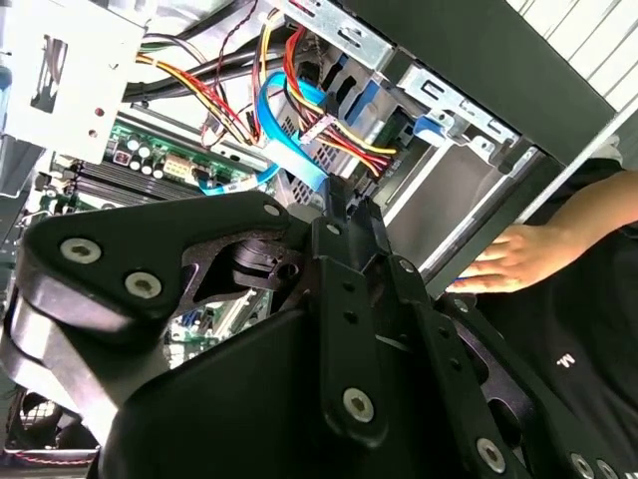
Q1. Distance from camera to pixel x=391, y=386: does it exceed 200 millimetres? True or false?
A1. False.

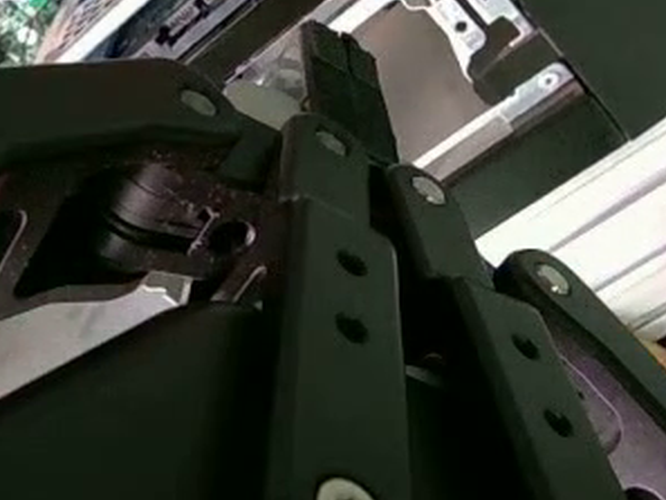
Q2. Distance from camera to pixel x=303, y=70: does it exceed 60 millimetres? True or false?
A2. True.

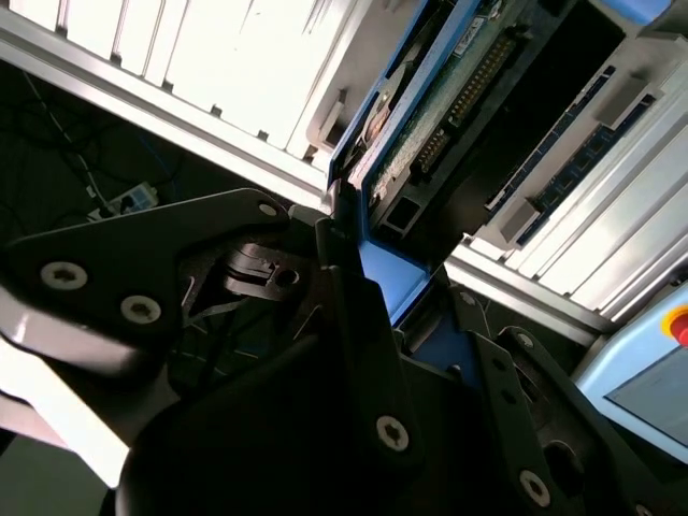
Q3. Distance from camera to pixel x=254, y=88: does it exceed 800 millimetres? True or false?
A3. False.

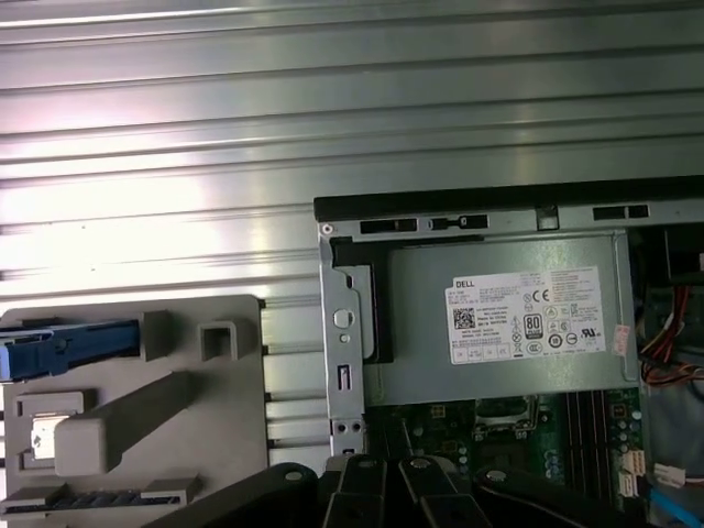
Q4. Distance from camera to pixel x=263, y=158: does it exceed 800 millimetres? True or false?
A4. False.

